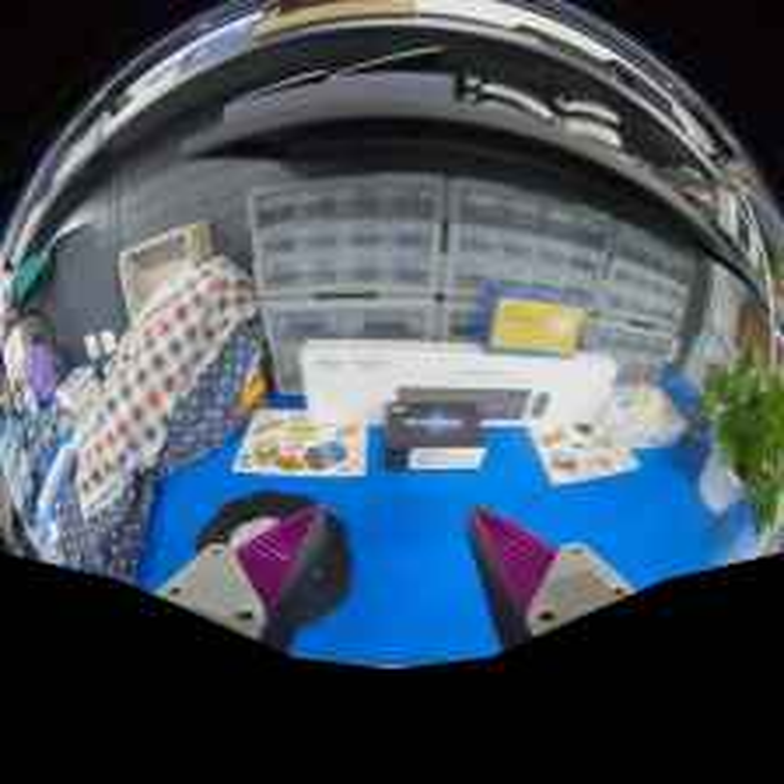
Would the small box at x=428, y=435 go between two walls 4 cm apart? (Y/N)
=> N
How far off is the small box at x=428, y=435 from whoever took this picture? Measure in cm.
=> 42.8
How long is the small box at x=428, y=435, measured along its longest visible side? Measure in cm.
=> 14.2
